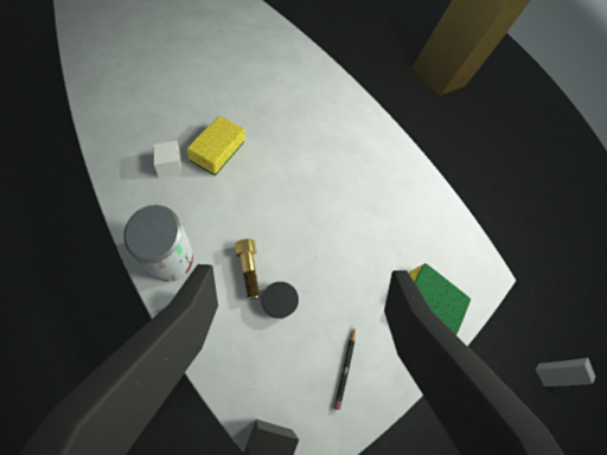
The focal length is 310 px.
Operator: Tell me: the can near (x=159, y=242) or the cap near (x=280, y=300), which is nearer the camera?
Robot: can
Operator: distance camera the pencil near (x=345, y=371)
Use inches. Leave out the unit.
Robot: 16.1
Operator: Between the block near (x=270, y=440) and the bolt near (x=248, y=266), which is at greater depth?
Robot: bolt
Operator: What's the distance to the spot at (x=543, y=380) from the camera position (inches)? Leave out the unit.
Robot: 46.1
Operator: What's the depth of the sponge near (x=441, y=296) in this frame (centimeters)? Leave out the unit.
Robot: 45.0
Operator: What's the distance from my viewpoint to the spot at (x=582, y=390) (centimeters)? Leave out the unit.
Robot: 121.1
